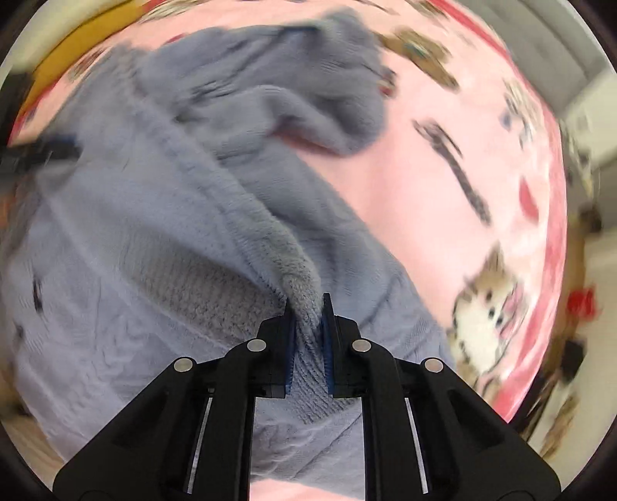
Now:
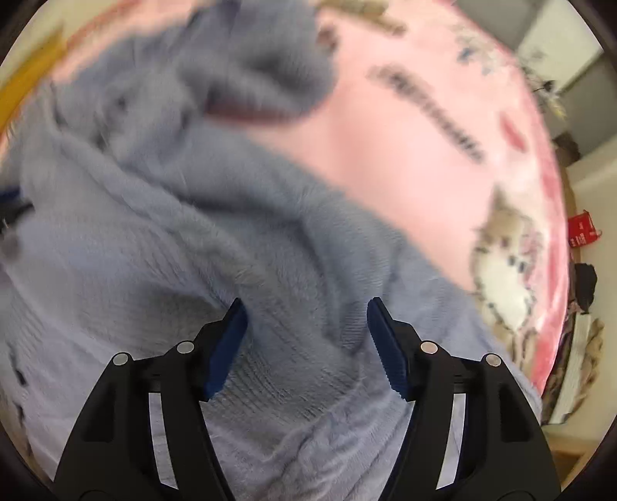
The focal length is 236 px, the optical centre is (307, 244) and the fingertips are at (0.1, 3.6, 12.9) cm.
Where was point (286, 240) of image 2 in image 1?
[316, 251]
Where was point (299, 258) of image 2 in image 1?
[323, 267]
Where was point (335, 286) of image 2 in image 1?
[343, 294]
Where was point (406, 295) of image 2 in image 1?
[392, 313]
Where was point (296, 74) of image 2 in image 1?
[353, 116]
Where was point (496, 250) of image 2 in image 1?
[479, 300]
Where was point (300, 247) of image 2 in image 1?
[325, 259]
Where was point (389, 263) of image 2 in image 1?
[386, 287]
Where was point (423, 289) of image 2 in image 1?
[406, 312]
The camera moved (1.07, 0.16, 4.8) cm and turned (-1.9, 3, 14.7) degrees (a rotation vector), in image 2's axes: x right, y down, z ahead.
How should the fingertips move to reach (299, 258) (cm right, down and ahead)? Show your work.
In image 1: (323, 267)
Lens distortion: small
With the camera's turn undone = (323, 267) rotated by (1.9, -3, -14.7) degrees = (315, 256)
Parallax in x = 315 - 299 = 16 px
Pixels from centre = 315 - 307 = 8 px
Depth = (focal length * move right - pixels from centre * move ahead) / parallax = (236 * 1.07 - 8 * 4.8) / 16 = (252.52 - 38.4) / 16 = 214.12 / 16 = 13.4 cm
Right of the camera = (x - centre x) * depth / focal length = (299 - 307) * 13.4 / 236 = -0.5 cm
Down from the camera = (y - centre y) * depth / focal length = (258 - 244) * 13.4 / 236 = 0.8 cm
From the fingertips = (right, down, depth) - fingertips = (-0.5, 0.8, 13.4) - (0.1, 3.6, 12.9) = (-0.6, -2.8, 0.5) cm
Between the fingers? no
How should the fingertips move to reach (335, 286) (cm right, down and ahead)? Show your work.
In image 1: (343, 294)
Lens distortion: too large to triangulate
Depth ~ 13.5 cm
Right of the camera = (x - centre x) * depth / focal length = (335 - 307) * 13.5 / 236 = 1.6 cm
Down from the camera = (y - centre y) * depth / focal length = (286 - 244) * 13.5 / 236 = 2.4 cm
From the fingertips = (right, down, depth) - fingertips = (1.6, 2.4, 13.5) - (0.1, 3.6, 12.9) = (1.5, -1.2, 0.6) cm
Between the fingers? maybe
